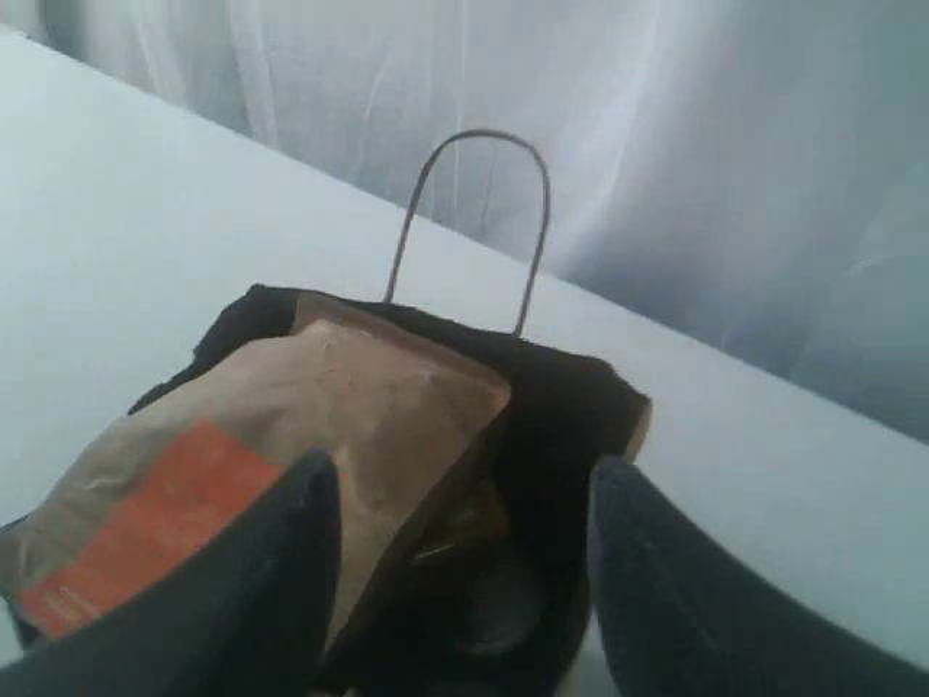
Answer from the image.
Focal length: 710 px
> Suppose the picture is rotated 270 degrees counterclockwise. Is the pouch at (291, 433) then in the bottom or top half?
Top.
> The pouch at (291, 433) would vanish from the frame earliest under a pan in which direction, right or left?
Right.
